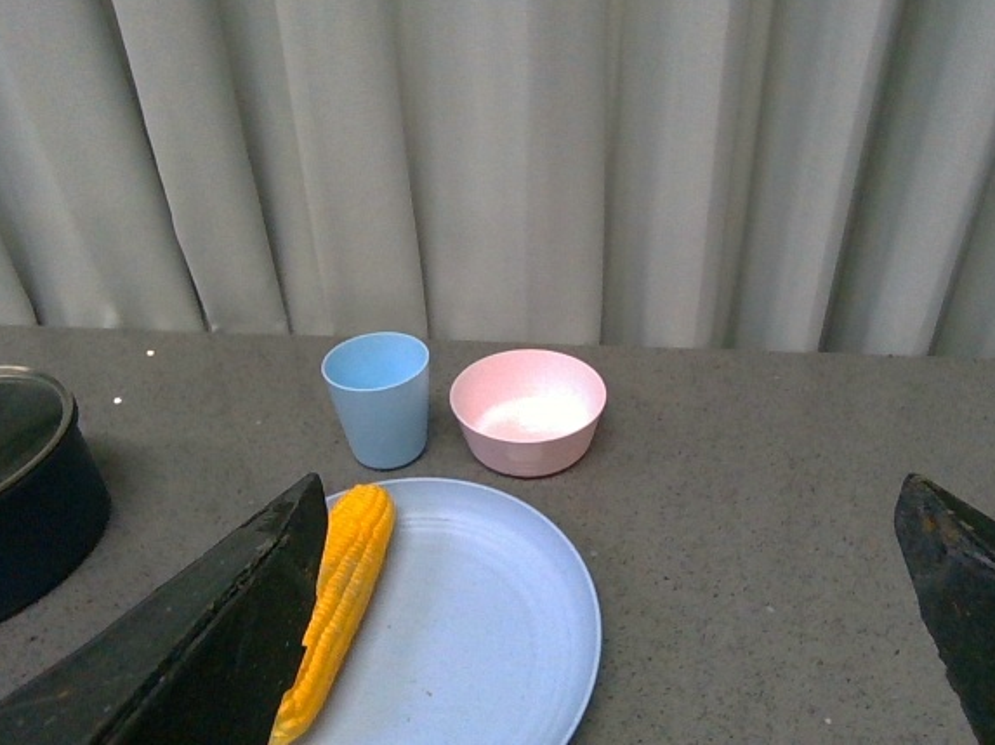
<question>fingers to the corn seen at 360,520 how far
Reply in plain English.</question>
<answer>The straight-line distance between the gripper tips and the corn seen at 360,520 is 35.6 centimetres.</answer>
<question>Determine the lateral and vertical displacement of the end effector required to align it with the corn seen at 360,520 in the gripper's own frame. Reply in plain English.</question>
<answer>To center the corn seen at 360,520 on the tool axis, the gripper moves 12.0 centimetres left and 24.0 centimetres down.</answer>
